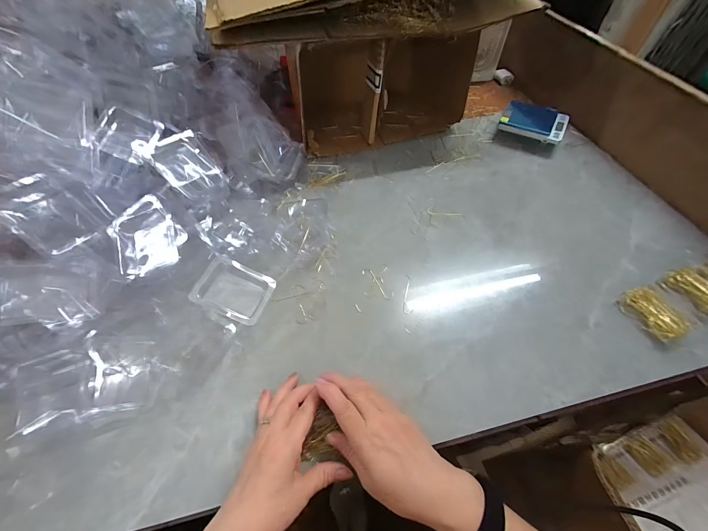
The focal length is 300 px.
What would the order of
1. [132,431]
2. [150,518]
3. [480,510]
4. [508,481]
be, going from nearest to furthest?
1. [480,510]
2. [150,518]
3. [132,431]
4. [508,481]

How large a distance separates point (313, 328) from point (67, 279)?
0.32 meters

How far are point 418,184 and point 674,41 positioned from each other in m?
1.52

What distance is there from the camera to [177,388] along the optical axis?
0.36 meters

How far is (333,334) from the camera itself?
0.40 m

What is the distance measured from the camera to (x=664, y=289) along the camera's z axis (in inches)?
16.94

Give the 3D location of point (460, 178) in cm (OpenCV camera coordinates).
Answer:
(21.0, -17.1, 59.5)

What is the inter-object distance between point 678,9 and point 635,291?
5.014ft

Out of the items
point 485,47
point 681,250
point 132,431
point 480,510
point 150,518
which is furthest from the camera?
point 485,47

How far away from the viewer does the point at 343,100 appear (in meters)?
0.75

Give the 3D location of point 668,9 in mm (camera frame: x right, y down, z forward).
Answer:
(1232, -1004, 1183)

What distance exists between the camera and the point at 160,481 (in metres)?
0.32

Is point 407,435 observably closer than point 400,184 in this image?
Yes

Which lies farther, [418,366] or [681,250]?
[681,250]

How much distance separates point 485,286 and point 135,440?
1.572 feet

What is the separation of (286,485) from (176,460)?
147 millimetres

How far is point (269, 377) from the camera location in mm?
373

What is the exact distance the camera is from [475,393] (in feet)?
1.18

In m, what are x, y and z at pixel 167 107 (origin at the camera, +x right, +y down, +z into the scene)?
(-0.323, -0.274, 0.523)

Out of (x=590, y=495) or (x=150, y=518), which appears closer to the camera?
(x=150, y=518)

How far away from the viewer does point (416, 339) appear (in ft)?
1.31

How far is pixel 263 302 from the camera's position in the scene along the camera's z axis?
0.42m

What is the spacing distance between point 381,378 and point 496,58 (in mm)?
971
